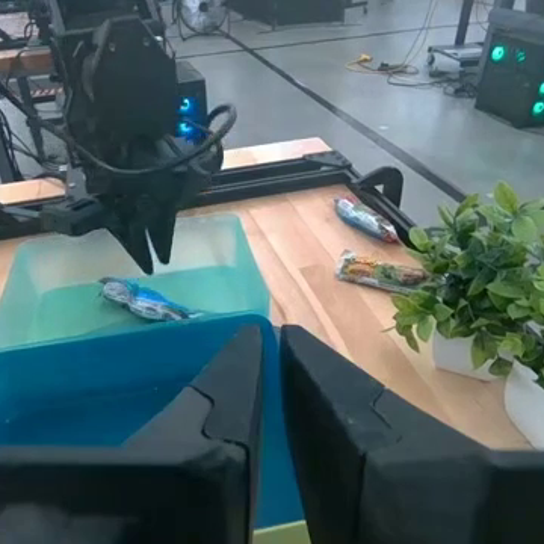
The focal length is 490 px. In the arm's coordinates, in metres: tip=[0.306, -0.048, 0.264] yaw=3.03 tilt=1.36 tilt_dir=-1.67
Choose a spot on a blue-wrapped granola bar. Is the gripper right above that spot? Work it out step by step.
Blue-wrapped granola bar: pixel (144, 302)
Going straight down, the gripper lands: below the picture
Error right in the picture ≈ -0.110 m
Error up in the picture ≈ 0.332 m
Picture right, in the arm's axes = (cos(yaw), sin(yaw)) = (cos(3.03), sin(3.03)) = (-0.994, 0.111)
Picture up, in the arm's axes = (-sin(yaw), cos(yaw)) = (-0.111, -0.994)
Move = error right · picture right + error up · picture up = -0.110 · (-0.994, 0.111) + 0.332 · (-0.111, -0.994) = (0.072, -0.342) m
Target = tip + move = (0.306, -0.048) + (0.072, -0.342) = (0.378, -0.390) m
Distance to move = √(0.072² + (-0.342)²) = 0.349 m
Lined up (within 0.02 m)? 0.349 ≥ 0.02, so no
